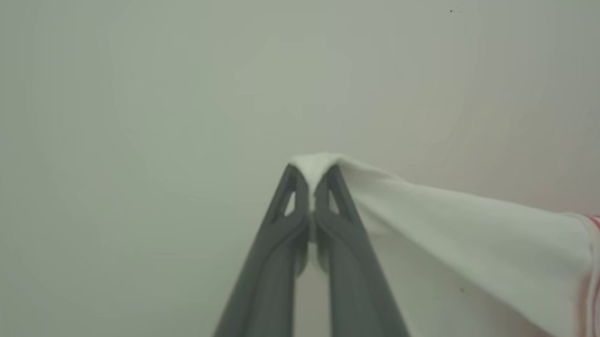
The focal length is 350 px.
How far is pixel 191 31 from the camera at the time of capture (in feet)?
0.968

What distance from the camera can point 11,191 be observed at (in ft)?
1.003

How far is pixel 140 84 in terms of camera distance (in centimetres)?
30.4

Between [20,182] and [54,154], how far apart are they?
0.037 meters

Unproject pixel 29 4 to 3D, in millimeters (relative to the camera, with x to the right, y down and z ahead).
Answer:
(-220, -133, 283)

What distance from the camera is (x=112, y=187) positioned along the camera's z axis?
0.317 m

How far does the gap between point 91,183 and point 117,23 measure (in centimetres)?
13.9

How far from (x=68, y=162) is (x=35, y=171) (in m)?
0.028

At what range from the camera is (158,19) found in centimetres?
29.2

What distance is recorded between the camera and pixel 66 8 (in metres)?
0.286

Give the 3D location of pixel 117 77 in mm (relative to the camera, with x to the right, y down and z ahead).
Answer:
(-154, -77, 301)

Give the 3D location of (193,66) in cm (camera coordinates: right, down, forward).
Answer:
(-9.1, -8.8, 30.2)

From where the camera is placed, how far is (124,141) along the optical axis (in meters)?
0.313

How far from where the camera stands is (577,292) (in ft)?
0.607

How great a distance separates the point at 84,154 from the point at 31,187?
0.053 meters

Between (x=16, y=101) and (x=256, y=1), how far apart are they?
21.7 cm

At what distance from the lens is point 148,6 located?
0.289 metres
